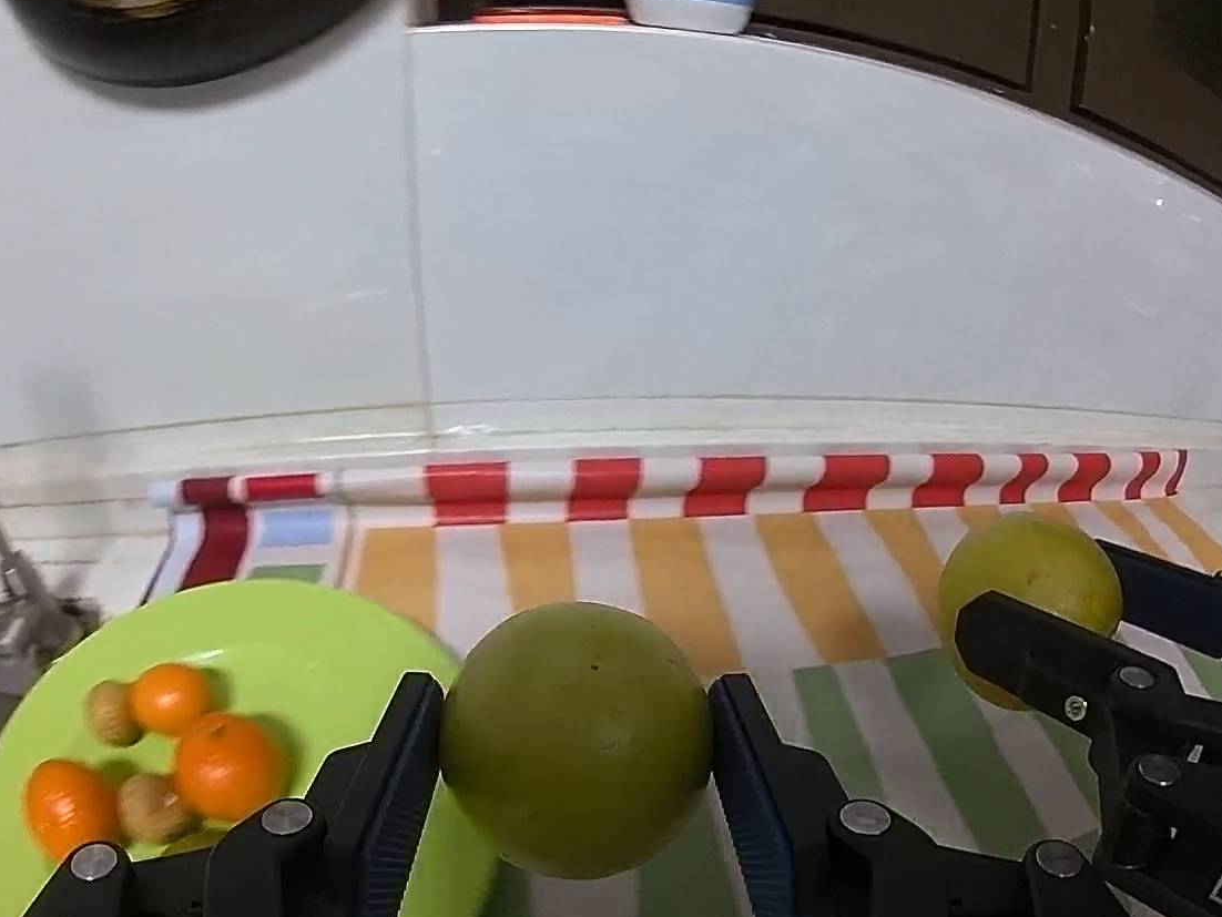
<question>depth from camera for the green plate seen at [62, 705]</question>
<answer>22.8 cm.</answer>
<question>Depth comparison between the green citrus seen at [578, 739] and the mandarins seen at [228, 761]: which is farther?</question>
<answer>The mandarins.</answer>
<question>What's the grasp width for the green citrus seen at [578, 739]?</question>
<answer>4.2 cm.</answer>
